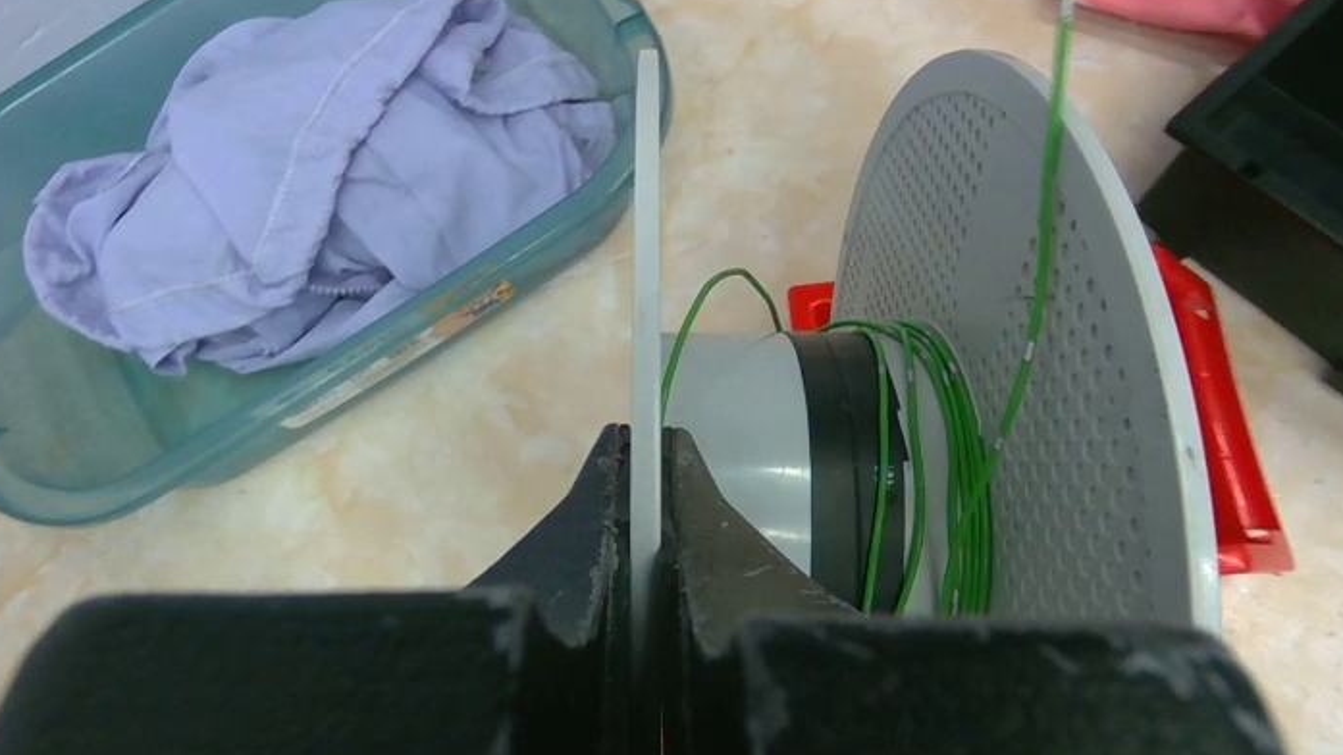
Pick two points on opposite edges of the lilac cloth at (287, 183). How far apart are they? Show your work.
Real size ≈ 27.4 cm
Opposite edges: (70, 326), (531, 24)
Apparent size = √((531 − 70)² + (326 − 24)²) = 551 px
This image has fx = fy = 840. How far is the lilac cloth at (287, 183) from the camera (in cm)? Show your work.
Depth = focal length × real size / apparent size = 840 × 27.4 / 551 = 41.8 cm
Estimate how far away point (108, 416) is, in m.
0.441
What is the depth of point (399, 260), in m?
0.397
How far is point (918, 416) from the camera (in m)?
0.157
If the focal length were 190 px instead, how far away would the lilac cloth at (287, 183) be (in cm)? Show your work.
Depth = focal length × real size / apparent size = 190 × 27.4 / 551 = 9.4 cm
